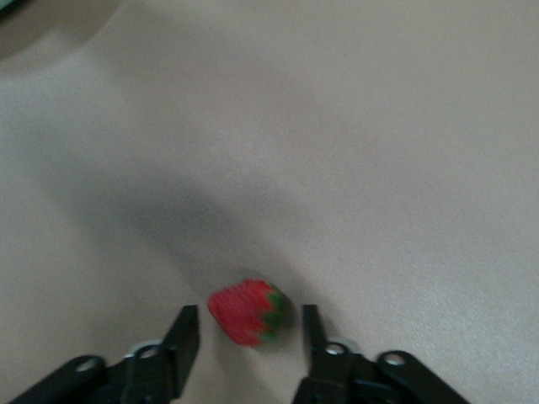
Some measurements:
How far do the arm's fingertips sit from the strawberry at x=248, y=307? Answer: The strawberry at x=248, y=307 is 16 millimeters away.
